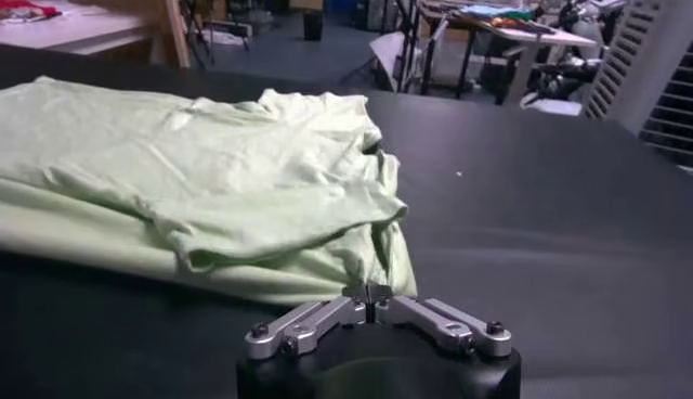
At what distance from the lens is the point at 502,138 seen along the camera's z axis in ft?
1.645

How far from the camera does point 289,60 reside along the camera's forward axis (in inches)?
154.72

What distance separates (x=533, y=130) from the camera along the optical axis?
0.532 meters

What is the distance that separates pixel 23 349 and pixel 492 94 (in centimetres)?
373.4

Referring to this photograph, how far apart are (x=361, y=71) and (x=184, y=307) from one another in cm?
376.8

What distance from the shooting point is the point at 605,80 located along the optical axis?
44.64 inches

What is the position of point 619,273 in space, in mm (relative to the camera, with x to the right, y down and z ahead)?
(227, 57, 295)

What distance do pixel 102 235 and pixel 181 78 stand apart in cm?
44.3

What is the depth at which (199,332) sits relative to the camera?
22.3 cm

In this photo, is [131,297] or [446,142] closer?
[131,297]

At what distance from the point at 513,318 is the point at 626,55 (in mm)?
1157

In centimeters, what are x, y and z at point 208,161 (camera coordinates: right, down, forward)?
(-12.5, -4.0, 31.7)

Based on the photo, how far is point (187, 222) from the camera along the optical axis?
242 mm

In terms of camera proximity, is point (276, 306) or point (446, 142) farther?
point (446, 142)

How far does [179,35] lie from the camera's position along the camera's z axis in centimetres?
106.3

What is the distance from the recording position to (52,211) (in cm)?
25.8

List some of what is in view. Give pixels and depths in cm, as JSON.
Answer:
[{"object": "shirt", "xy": [206, 184], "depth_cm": 29.1}]

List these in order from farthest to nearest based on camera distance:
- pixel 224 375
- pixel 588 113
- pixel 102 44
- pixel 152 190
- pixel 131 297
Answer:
pixel 588 113 > pixel 102 44 > pixel 152 190 > pixel 131 297 > pixel 224 375
